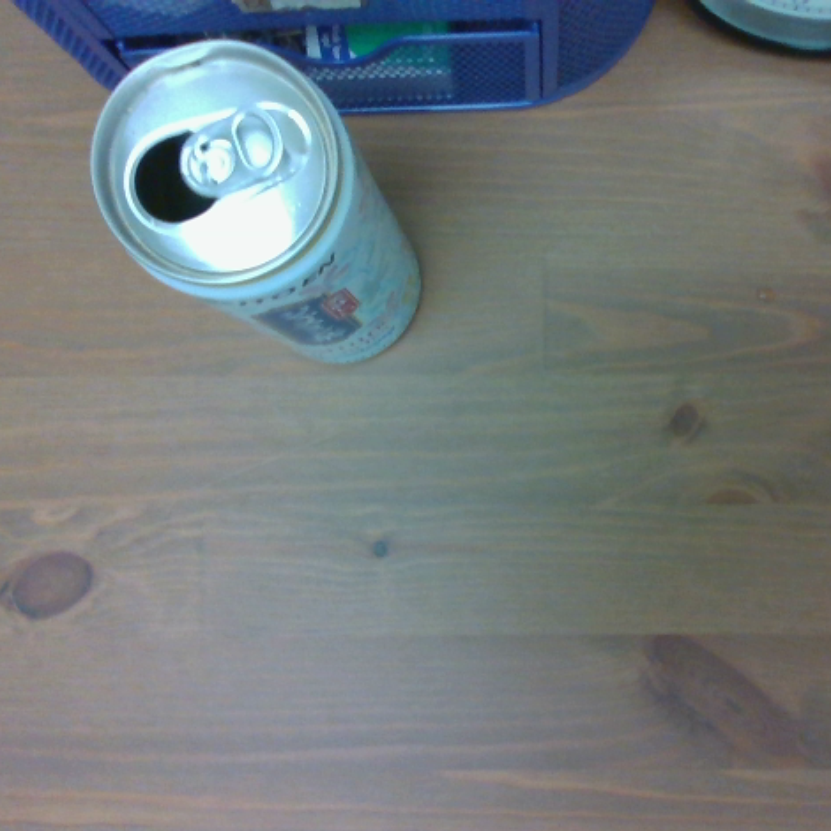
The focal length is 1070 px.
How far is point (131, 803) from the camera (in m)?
0.37
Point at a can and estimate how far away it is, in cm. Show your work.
Position in the image: (232, 184)
Opposite edges: (148, 270), (358, 154)
Apparent span = √((358 - 148)² + (270 - 154)²) = 240 px
Real span ≈ 5.3 cm
Depth = focal length · real span / apparent span = 1070 · 5.3 / 240 = 23.6 cm
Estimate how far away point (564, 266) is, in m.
0.38
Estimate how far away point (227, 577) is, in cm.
37.7
